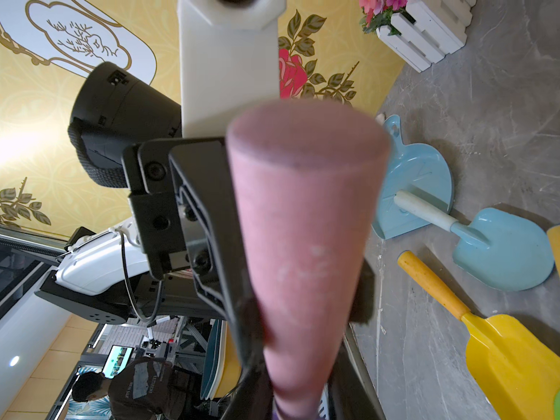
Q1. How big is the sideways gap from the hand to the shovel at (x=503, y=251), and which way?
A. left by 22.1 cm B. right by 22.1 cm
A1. B

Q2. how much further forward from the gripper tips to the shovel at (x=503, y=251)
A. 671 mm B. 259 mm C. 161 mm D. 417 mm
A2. C

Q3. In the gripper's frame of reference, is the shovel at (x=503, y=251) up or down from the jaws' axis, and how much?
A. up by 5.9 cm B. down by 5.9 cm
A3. B

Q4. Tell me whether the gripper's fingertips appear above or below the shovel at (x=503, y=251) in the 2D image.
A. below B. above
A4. A

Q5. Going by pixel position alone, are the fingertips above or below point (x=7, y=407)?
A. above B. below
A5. A

